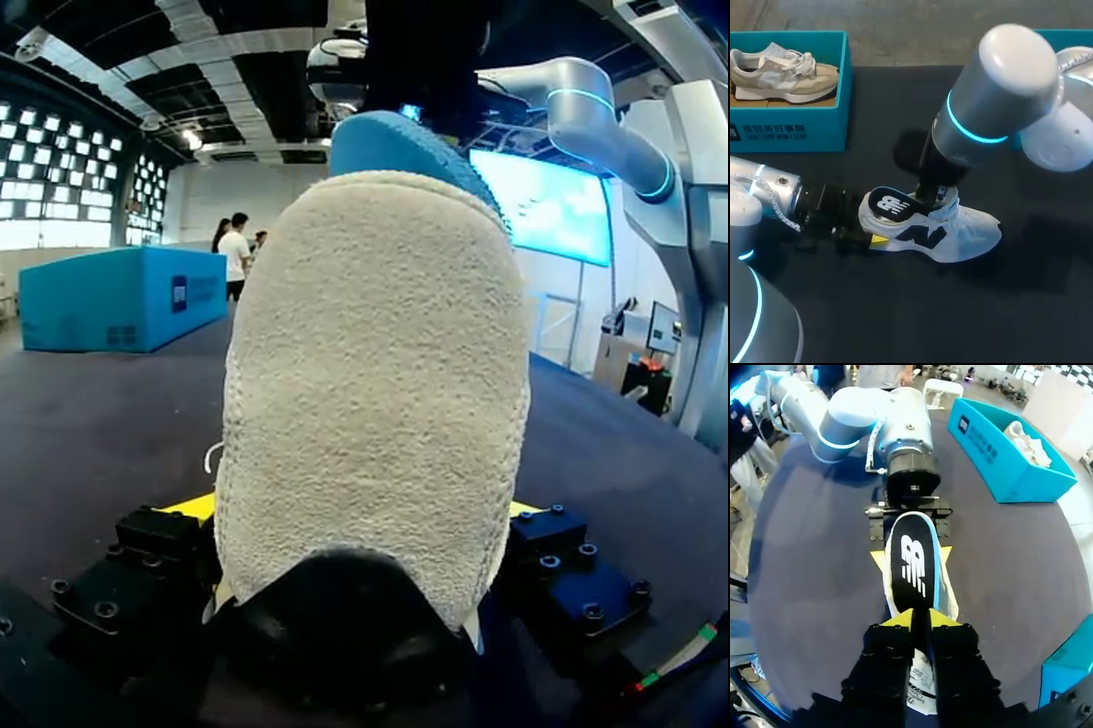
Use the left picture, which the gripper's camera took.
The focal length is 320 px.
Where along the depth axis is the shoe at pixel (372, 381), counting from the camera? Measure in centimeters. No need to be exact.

6

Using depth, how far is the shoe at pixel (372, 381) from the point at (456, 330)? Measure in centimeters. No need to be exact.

2

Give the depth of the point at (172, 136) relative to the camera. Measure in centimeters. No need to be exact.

427

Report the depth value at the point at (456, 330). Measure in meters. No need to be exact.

0.06

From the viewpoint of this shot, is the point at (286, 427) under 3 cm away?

no

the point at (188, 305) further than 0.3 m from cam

yes

